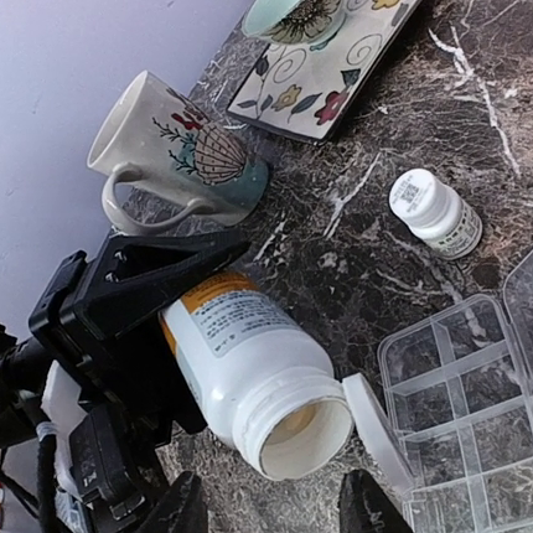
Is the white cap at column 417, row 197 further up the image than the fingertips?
Yes.
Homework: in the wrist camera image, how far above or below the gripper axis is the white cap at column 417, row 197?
4.0 centimetres up.
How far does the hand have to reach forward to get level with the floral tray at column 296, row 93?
35.0 centimetres.
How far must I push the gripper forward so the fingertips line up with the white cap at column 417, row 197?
11.5 centimetres.
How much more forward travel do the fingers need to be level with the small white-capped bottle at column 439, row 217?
11.3 centimetres.
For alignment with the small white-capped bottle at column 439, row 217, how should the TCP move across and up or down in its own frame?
7.5 centimetres to the right, 3.2 centimetres up.
